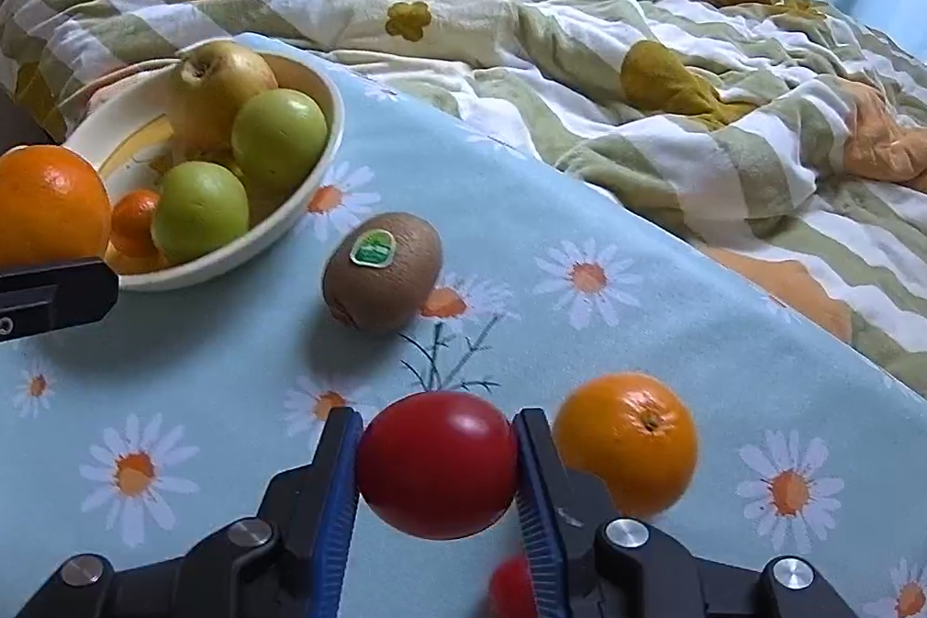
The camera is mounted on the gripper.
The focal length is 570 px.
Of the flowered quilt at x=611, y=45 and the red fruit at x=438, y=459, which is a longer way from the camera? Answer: It's the flowered quilt.
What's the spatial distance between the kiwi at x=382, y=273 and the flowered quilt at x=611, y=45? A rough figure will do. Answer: Around 54 centimeters.
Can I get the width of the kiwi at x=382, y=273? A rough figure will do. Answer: The kiwi at x=382, y=273: about 5 centimeters.
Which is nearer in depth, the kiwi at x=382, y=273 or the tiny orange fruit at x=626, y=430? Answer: The tiny orange fruit is nearer.
